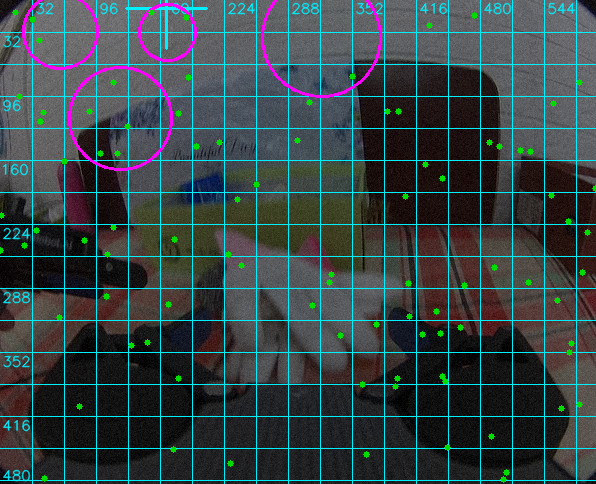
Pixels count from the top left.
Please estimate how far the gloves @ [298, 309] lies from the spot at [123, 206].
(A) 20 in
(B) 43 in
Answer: A
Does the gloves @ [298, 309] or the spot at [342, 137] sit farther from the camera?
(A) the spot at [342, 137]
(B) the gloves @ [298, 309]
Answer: A
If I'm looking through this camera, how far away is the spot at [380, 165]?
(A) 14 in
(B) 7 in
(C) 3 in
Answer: A
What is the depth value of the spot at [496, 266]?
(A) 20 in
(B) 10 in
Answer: B
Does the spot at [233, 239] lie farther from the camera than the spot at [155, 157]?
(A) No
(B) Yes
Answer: A
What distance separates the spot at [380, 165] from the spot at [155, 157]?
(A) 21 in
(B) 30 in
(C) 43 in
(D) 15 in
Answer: D
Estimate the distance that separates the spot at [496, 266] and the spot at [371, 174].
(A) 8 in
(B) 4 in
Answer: A
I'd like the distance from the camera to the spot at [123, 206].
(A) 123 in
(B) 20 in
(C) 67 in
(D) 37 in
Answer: B
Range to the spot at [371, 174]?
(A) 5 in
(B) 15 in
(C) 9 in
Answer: B
